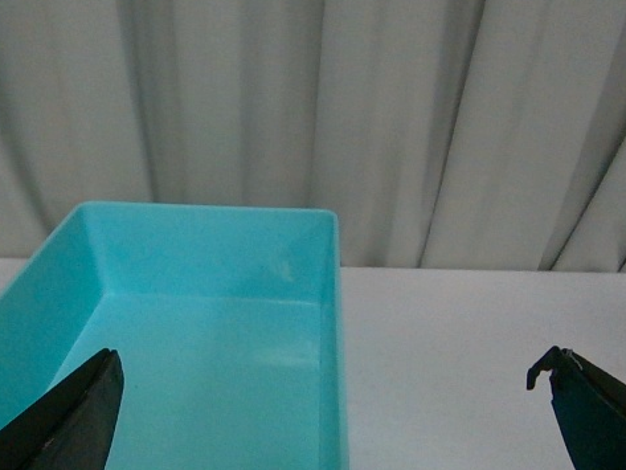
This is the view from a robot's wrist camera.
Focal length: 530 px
What is the distance that the fingertips are from the turquoise bin at pixel (x=216, y=301)? Reply in plain English. Around 0.436 metres to the turquoise bin at pixel (x=216, y=301).
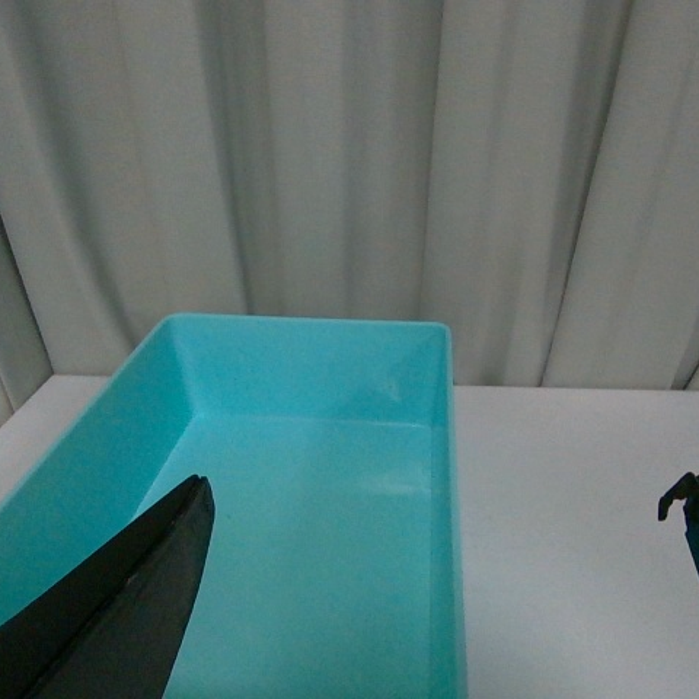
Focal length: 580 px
What is the distance that the fingertips are from the turquoise bin at pixel (x=316, y=423)? Reply in plain English. Around 0.436 metres to the turquoise bin at pixel (x=316, y=423).
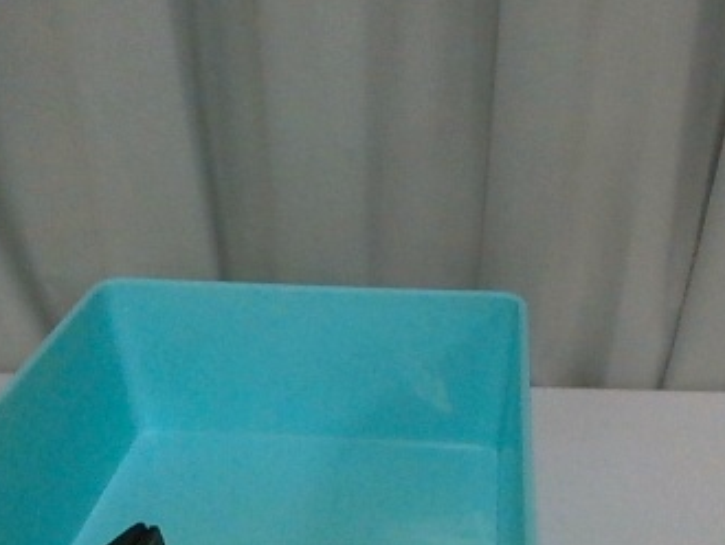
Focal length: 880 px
What is the distance that the fingertips are from the turquoise bin at pixel (x=324, y=445)? Reply in plain English. Around 0.437 metres to the turquoise bin at pixel (x=324, y=445).
